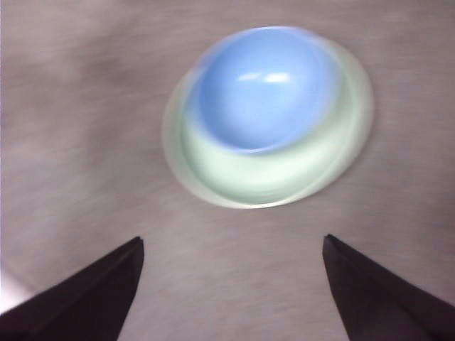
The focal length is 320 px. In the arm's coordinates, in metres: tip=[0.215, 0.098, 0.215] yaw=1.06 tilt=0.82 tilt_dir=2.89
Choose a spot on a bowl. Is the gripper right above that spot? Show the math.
Bowl: at (263, 88)
Spot straight below the gripper: (287, 283)
Offset right in the image ≈ -0.014 m
Offset up in the image ≈ 0.212 m
Image right, in the arm's axes = (cos(yaw), sin(yaw)) = (cos(1.06), sin(1.06)) = (0.489, 0.872)
Image up, in the arm's axes = (-sin(yaw), cos(yaw)) = (-0.872, 0.489)
Move = offset right × image right + offset up × image up = -0.014 × (0.489, 0.872) + 0.212 × (-0.872, 0.489) = (-0.192, 0.091) m
Goal = tip + move = (0.215, 0.098) + (-0.192, 0.091) = (0.023, 0.189) m
Distance to move = √((-0.192)² + 0.091²) = 0.212 m
Lined up (within 0.02 m)? 0.212 ≥ 0.02, so no
